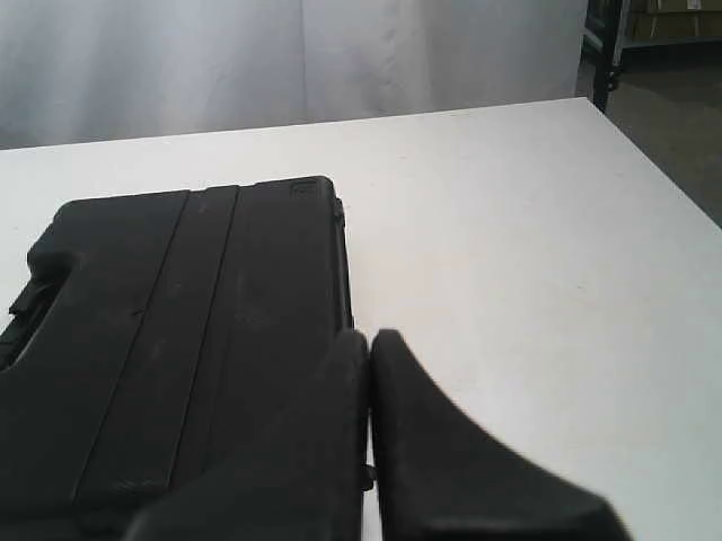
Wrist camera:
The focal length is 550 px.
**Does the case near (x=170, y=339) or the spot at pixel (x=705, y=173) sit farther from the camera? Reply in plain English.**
The more distant is the spot at pixel (x=705, y=173).

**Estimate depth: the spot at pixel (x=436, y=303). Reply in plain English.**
Close to 39.7 centimetres.

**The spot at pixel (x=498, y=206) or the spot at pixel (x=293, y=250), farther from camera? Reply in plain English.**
The spot at pixel (x=498, y=206) lies farther out.

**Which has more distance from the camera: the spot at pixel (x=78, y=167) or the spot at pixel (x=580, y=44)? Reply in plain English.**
The spot at pixel (x=580, y=44) sits farther back.

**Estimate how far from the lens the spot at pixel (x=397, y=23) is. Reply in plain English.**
Around 67.6 centimetres.

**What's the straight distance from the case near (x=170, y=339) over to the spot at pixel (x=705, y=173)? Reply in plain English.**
About 219.3 centimetres apart.

